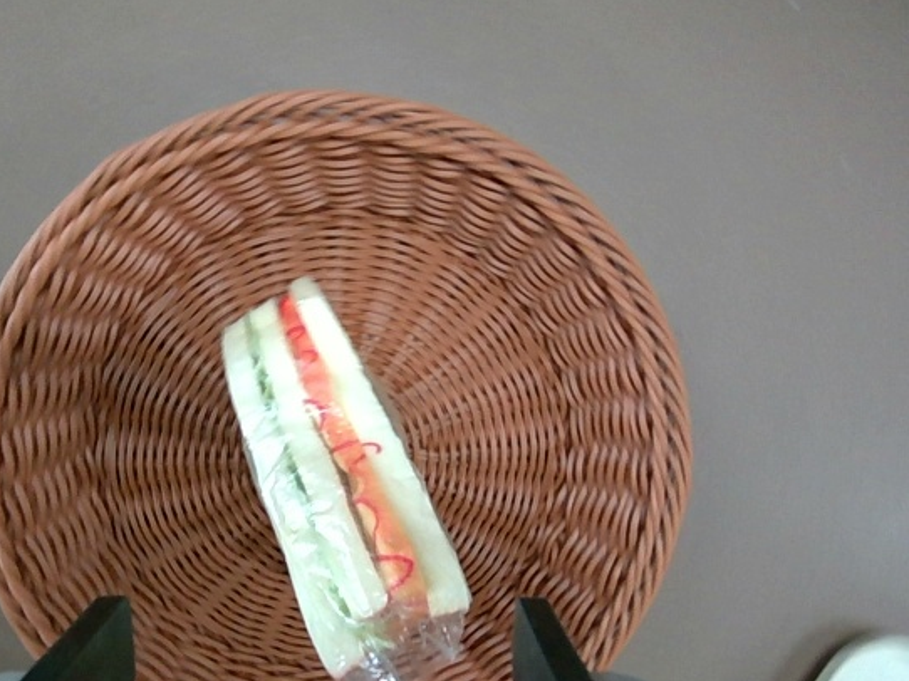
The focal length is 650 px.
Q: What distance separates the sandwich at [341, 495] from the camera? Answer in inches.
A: 8.6
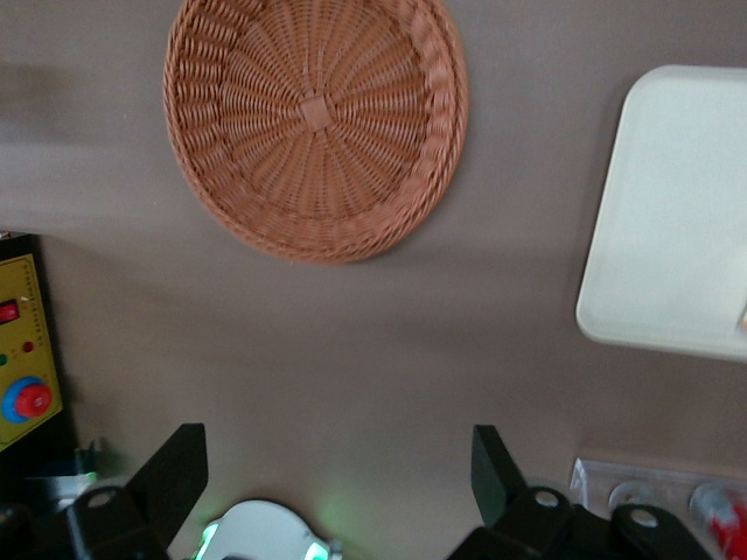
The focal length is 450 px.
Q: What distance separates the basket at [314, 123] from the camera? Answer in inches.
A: 18.3
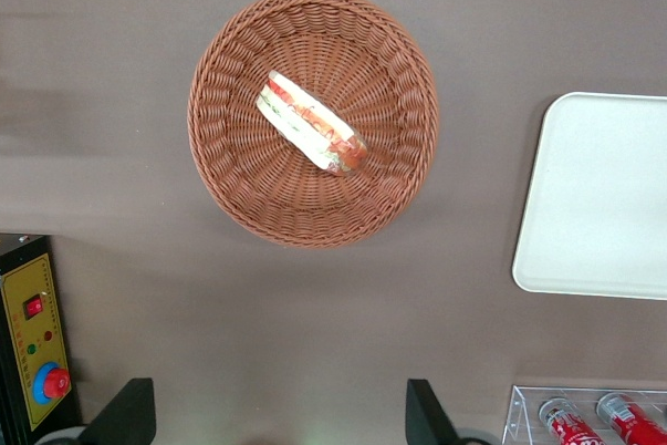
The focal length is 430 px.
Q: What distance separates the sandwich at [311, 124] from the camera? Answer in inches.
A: 17.9
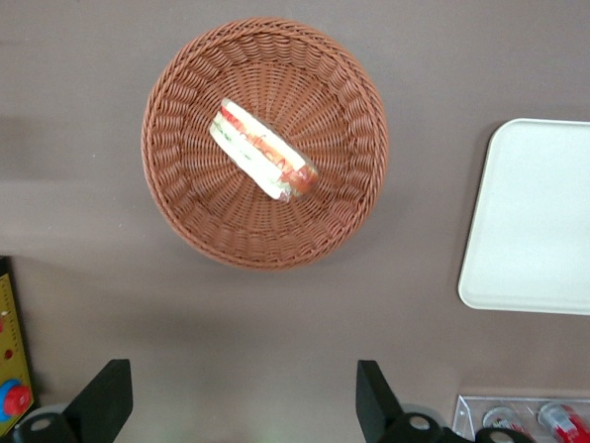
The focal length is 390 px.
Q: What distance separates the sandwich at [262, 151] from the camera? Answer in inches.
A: 16.1
